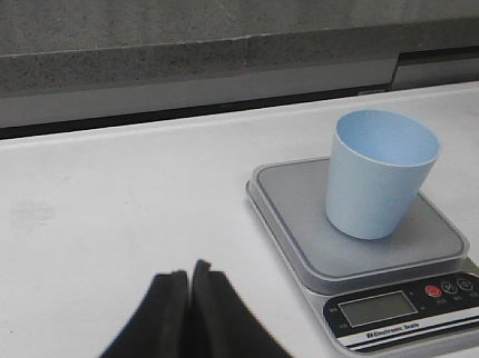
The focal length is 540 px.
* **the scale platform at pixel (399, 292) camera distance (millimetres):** 414
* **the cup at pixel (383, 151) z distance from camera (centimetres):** 44
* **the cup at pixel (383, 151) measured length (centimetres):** 10
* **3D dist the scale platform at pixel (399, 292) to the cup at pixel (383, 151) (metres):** 0.11
